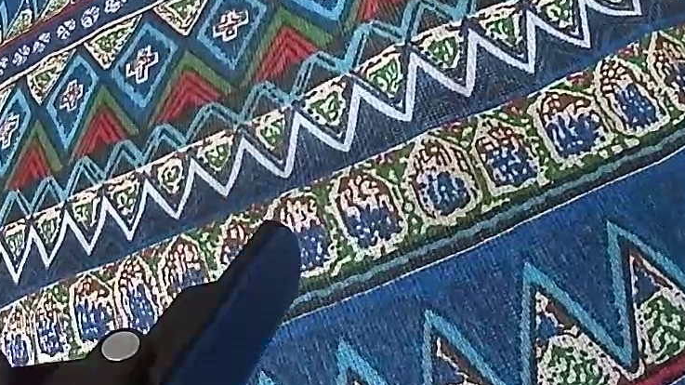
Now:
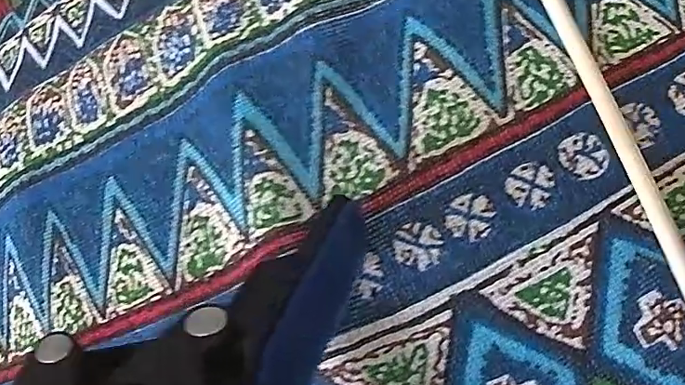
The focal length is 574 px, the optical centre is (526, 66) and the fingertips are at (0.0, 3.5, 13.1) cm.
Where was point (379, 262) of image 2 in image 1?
out of view
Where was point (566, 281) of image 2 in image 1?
out of view
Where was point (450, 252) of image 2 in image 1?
out of view
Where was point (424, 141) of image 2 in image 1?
out of view
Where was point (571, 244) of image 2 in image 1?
out of view
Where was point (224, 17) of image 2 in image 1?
[308, 246]
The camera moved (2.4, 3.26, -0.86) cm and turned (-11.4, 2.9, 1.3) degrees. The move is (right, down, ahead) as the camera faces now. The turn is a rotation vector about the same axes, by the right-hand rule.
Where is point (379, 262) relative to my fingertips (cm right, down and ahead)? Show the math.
Same point in image 1: out of view, so can't triangulate
Estimated depth ≈ 11.9 cm
Right of the camera ≈ -3.3 cm
Down from the camera ≈ 4.3 cm
From the fingertips = (right, down, depth) - fingertips = (-3.3, 4.3, 11.9) - (0.0, 3.5, 13.1) = (-3.3, 0.8, -1.2) cm
Between the fingers? maybe
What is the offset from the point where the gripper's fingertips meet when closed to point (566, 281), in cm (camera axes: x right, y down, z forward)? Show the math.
Same point in image 1: out of view, so can't triangulate
Estimated depth ≈ 11.8 cm
Right of the camera ≈ 0.9 cm
Down from the camera ≈ 4.7 cm
From the fingertips = (right, down, depth) - fingertips = (0.9, 4.7, 11.8) - (0.0, 3.5, 13.1) = (0.9, 1.2, -1.3) cm
Between the fingers? yes
